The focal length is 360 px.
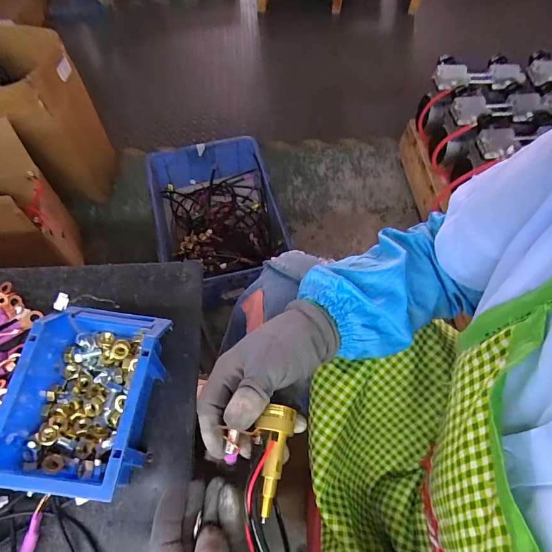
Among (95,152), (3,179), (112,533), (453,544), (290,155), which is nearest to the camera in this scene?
(453,544)

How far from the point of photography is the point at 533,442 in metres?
0.196

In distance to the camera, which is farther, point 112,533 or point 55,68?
point 55,68

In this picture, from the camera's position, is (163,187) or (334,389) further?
(163,187)

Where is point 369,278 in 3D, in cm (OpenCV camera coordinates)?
(8.6, 0.6, 34.1)

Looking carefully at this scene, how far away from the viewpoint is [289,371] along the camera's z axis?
28.7 centimetres

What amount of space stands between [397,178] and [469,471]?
1.529 meters

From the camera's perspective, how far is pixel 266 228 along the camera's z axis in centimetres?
148.1

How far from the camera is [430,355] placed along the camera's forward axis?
416 mm

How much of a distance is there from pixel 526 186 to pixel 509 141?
3.576ft

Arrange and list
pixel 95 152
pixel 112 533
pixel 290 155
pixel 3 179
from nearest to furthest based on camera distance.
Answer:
1. pixel 112 533
2. pixel 3 179
3. pixel 95 152
4. pixel 290 155

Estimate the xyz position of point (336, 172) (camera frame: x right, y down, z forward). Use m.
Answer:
(0.255, -0.429, 1.645)

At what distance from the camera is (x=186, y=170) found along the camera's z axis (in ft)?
4.841

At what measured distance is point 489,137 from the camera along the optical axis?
120.6 centimetres

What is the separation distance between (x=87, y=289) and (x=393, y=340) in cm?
36.3

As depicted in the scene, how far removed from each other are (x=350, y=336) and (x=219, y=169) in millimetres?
1267

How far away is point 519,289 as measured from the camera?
0.869 feet

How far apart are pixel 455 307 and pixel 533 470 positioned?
220 mm

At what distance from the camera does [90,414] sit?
32.6 centimetres

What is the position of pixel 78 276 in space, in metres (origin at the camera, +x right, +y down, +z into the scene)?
(-0.253, 0.003, 0.448)

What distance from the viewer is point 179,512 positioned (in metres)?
0.252

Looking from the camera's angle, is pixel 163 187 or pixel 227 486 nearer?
pixel 227 486

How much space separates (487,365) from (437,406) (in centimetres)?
17.4
